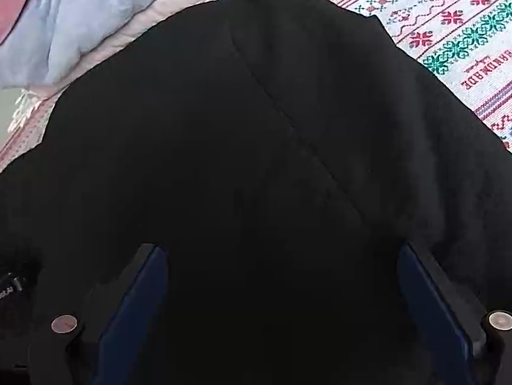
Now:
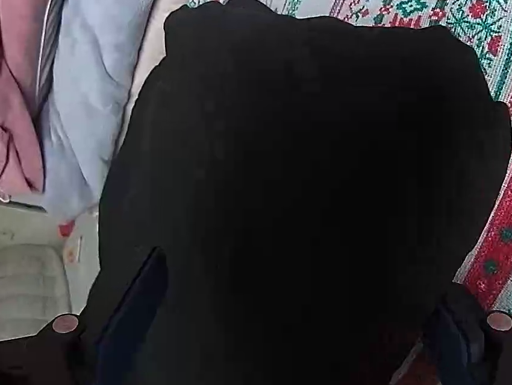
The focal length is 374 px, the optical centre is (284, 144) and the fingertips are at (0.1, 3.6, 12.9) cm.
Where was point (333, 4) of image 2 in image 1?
[476, 106]
